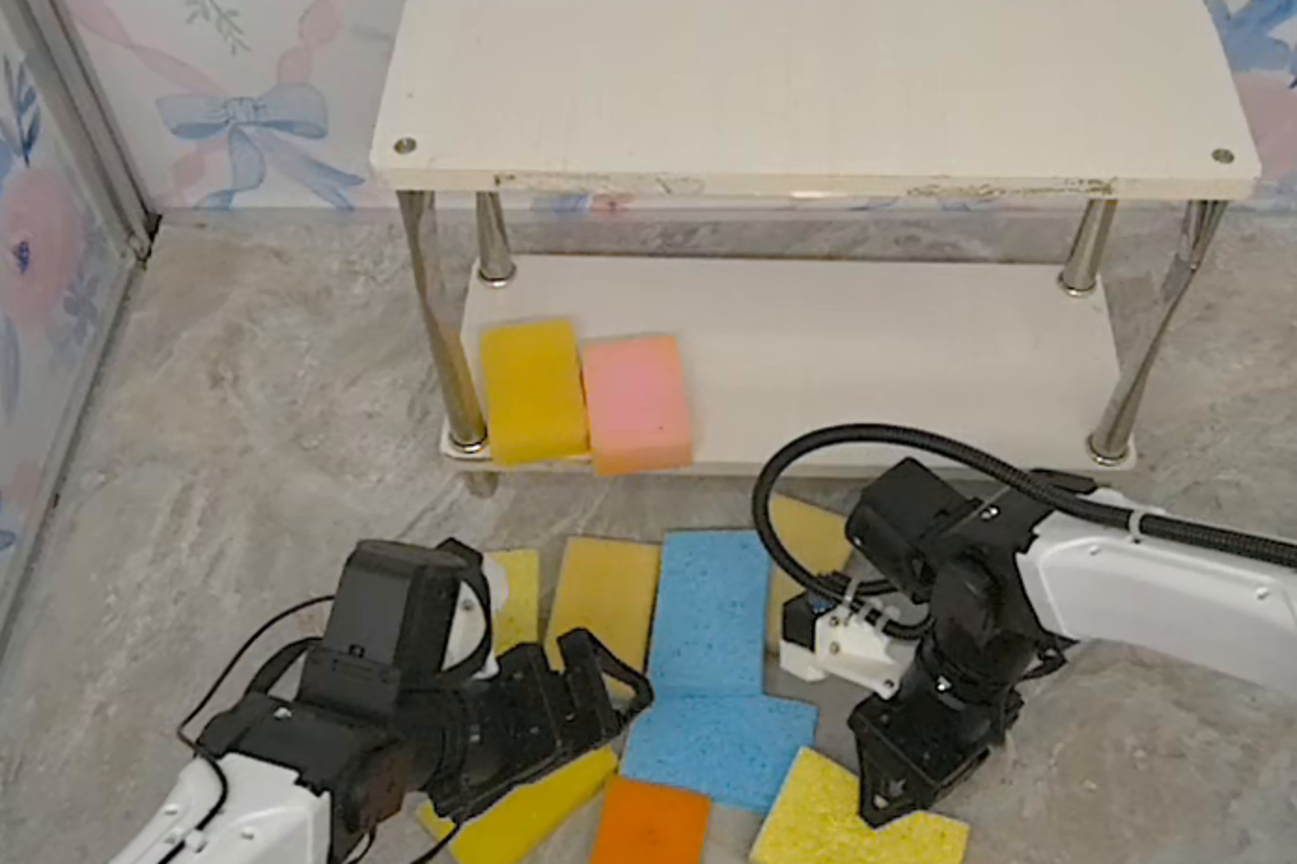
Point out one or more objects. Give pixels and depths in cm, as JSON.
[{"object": "yellow sponge", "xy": [536, 407], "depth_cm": 98.7}, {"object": "white two-tier shelf", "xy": [952, 178], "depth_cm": 77.4}]
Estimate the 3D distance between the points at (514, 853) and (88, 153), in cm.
70.5
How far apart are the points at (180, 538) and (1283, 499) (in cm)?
82.5
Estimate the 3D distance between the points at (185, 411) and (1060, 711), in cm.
70.1
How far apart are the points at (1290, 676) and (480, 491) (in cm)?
64.0
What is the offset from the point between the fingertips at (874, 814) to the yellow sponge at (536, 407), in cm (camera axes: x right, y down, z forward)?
-22.8, -25.4, 10.7
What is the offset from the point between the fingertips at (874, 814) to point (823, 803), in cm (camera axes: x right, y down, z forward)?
-3.2, -0.9, -0.6
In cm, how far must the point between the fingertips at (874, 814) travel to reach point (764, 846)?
7.4
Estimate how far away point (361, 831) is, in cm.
62.8
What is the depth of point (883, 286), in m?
1.099
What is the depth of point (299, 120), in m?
1.182
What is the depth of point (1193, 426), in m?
1.096
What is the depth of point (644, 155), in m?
0.782
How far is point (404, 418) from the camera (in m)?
1.095
